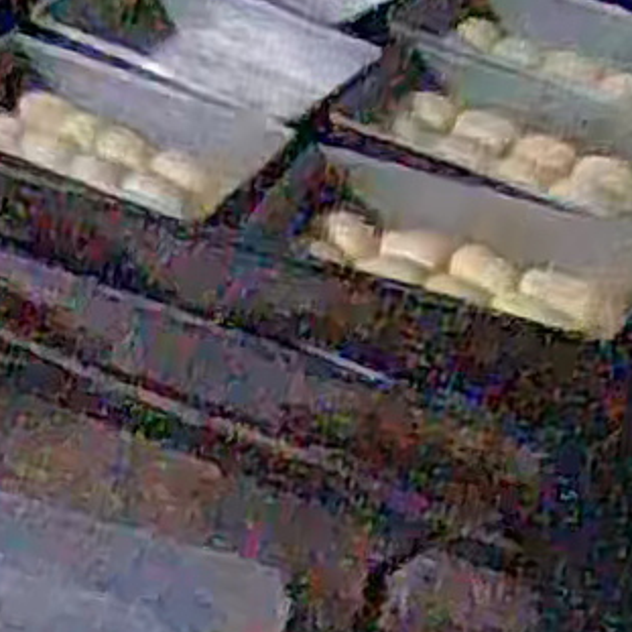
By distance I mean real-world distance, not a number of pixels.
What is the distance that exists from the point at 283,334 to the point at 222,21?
0.871ft

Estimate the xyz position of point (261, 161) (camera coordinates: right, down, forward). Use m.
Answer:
(-0.032, -0.089, 0.823)

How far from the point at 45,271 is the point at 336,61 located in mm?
250

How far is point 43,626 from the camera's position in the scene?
67.0 centimetres

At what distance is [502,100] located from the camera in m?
0.890

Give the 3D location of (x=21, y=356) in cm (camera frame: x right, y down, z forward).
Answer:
(-16.6, 2.3, 78.8)

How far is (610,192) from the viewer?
0.822 metres

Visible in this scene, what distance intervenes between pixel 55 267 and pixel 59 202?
0.037 metres

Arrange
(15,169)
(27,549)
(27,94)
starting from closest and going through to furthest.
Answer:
(27,549) → (15,169) → (27,94)

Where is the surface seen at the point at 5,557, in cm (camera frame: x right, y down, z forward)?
(-15.1, 11.7, 67.1)

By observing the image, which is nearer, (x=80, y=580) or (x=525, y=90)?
(x=80, y=580)

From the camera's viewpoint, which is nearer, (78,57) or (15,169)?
(15,169)

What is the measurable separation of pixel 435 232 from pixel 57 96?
0.244 m

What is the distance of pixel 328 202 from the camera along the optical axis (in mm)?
782

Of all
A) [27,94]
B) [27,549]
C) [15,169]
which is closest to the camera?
[27,549]

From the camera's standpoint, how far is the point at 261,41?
91.1cm

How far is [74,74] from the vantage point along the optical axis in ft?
2.807

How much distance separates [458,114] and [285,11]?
0.140 metres

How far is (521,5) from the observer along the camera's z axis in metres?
0.925

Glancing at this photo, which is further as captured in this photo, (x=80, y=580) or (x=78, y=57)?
(x=78, y=57)

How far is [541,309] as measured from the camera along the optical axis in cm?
76.7

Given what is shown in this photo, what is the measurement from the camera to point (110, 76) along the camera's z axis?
860 mm

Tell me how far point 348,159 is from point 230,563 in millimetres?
248
